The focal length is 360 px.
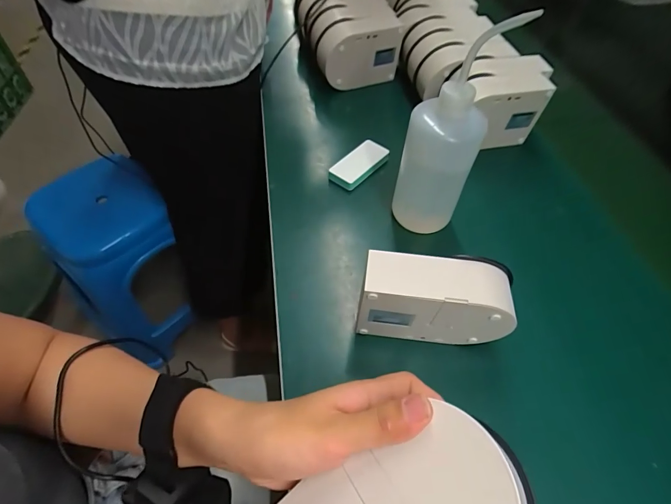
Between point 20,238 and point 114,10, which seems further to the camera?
point 20,238

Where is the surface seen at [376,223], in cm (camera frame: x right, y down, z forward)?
(5.3, -3.7, 47.5)

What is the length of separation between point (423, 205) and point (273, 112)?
0.326 metres

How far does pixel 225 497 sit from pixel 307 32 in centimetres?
67.1

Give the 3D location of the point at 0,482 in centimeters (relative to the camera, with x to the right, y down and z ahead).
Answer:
(-17.2, 11.8, 18.7)

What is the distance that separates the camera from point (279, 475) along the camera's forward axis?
0.198 meters

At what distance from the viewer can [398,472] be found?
0.632 ft

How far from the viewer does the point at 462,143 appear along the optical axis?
13.46 inches

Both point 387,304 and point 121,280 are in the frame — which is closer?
point 387,304

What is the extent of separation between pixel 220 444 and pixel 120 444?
0.122 meters

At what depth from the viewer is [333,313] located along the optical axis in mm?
389

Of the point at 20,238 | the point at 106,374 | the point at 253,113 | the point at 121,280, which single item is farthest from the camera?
the point at 20,238

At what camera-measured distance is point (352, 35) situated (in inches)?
21.91

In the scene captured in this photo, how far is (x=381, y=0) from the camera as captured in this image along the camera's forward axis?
0.649 meters

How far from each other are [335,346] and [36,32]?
2.711 meters

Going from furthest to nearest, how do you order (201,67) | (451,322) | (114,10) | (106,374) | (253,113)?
(253,113) > (201,67) > (114,10) > (451,322) > (106,374)

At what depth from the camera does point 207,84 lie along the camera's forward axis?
564mm

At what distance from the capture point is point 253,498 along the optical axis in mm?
377

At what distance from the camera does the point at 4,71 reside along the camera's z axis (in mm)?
1567

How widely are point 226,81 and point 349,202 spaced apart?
290 mm

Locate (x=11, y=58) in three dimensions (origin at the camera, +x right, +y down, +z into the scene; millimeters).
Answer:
(-1427, -853, 1604)

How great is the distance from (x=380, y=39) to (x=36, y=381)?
60.4cm

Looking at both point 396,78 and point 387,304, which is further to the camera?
point 396,78
